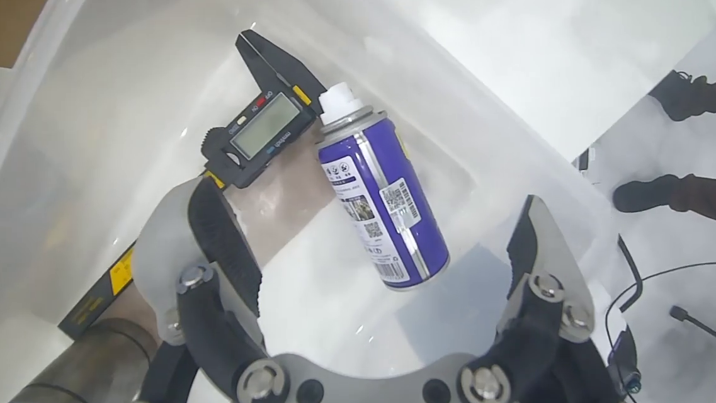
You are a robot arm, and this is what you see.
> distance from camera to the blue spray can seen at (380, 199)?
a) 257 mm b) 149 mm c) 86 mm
b
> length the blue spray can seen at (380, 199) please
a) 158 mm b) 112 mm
b
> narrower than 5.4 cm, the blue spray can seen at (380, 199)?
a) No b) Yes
b
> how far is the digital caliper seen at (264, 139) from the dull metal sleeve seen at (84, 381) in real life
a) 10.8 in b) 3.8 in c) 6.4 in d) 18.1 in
c
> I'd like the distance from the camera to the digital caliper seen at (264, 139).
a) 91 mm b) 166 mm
b
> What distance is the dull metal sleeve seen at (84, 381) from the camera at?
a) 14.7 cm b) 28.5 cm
a
